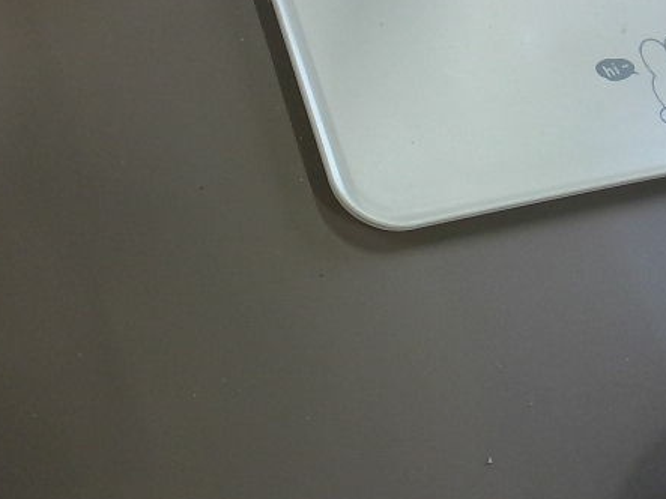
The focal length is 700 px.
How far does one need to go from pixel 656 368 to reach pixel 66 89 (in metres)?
0.328

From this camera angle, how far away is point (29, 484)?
0.283m

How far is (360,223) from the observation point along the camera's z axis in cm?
35.2

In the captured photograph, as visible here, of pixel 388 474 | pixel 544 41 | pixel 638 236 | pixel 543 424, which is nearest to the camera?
pixel 388 474

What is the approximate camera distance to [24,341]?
30.4 cm

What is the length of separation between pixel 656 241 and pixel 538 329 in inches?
3.70

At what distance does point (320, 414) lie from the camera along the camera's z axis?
313mm

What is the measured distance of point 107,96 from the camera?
1.167 ft

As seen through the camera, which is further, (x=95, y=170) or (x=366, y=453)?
(x=95, y=170)

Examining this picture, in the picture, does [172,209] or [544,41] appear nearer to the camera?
[172,209]

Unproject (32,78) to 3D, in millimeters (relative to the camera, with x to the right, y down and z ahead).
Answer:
(-149, -85, 352)

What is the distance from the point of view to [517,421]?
0.327 metres

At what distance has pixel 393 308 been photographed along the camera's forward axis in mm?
338

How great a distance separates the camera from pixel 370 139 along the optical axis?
0.371m

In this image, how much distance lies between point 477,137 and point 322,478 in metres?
0.198

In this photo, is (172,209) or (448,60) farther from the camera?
(448,60)

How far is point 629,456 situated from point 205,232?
0.229 m

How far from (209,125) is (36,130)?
81 mm

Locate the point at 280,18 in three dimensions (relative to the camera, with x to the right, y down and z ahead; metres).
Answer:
(-0.029, -0.126, 0.381)

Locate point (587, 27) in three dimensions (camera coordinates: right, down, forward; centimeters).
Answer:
(16.0, -13.9, 43.1)

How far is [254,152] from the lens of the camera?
1.174ft

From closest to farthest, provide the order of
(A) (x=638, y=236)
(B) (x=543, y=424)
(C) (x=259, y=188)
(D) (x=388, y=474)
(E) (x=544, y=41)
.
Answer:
(D) (x=388, y=474), (B) (x=543, y=424), (C) (x=259, y=188), (A) (x=638, y=236), (E) (x=544, y=41)

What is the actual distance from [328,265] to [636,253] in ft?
0.561
